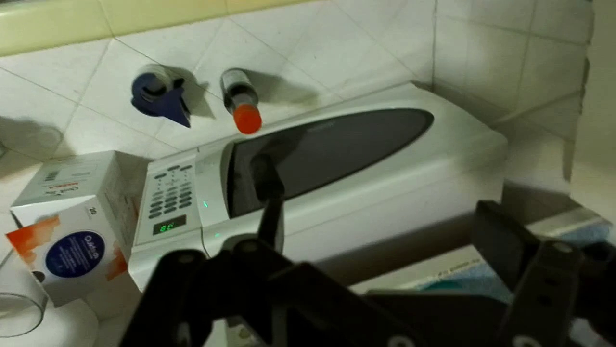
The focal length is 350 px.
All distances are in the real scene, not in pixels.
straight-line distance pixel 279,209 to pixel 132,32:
45.3 cm.
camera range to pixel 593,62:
28.6 cm.
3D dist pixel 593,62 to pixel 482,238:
23.8 cm.
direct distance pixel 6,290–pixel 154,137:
30.4 cm.
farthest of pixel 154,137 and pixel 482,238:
Pixel 154,137.
